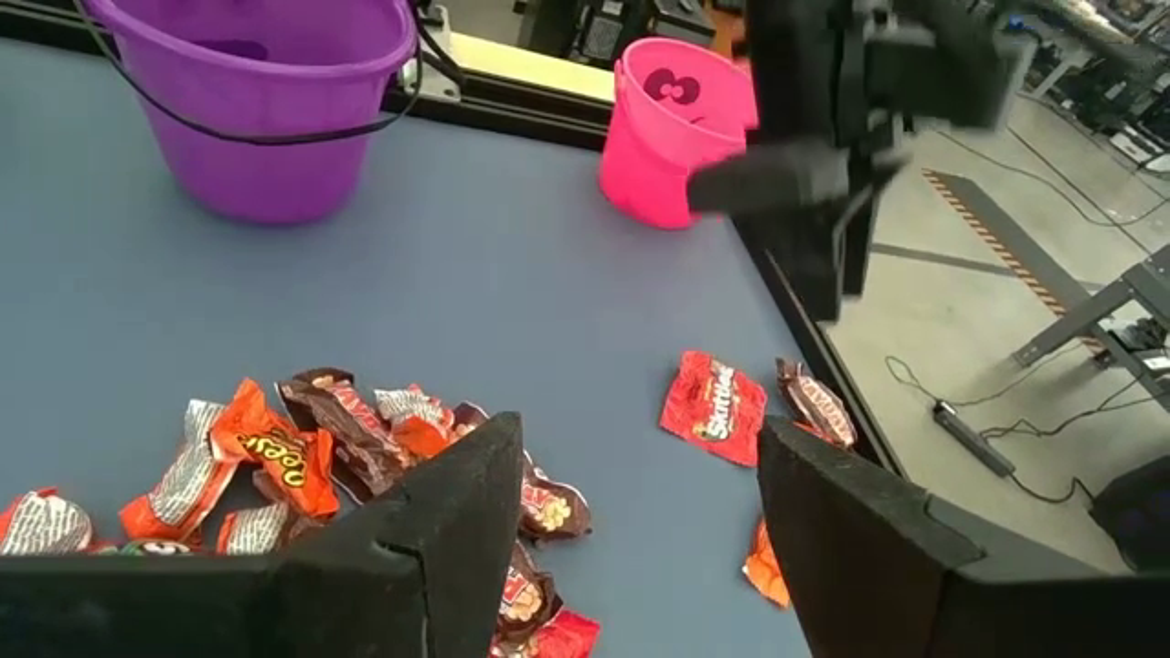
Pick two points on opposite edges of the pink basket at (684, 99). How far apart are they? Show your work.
Actual size ≈ 17.0 cm
Edges: (666, 226), (692, 45)
Size in the image = sqrt((692 - 666)^2 + (226 - 45)^2) = 183 px
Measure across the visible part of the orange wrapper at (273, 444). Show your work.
Actual size ≈ 5.9 cm
Edges: (224, 411), (331, 484)
Size in the image = sqrt((331 - 224)^2 + (484 - 411)^2) = 130 px
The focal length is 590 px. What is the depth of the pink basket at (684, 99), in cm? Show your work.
Distance = focal length * actual size / size in the image = 590 * 17.0 / 183 = 54.8 cm
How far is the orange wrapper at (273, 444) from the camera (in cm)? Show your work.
Distance = focal length * actual size / size in the image = 590 * 5.9 / 130 = 26.8 cm
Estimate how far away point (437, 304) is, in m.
0.399
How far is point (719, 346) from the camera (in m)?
0.476
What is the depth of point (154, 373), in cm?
30.2
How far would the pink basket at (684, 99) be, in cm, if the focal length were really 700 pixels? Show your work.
Distance = focal length * actual size / size in the image = 700 * 17.0 / 183 = 65.0 cm
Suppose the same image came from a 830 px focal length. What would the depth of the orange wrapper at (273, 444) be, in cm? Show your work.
Distance = focal length * actual size / size in the image = 830 * 5.9 / 130 = 37.7 cm
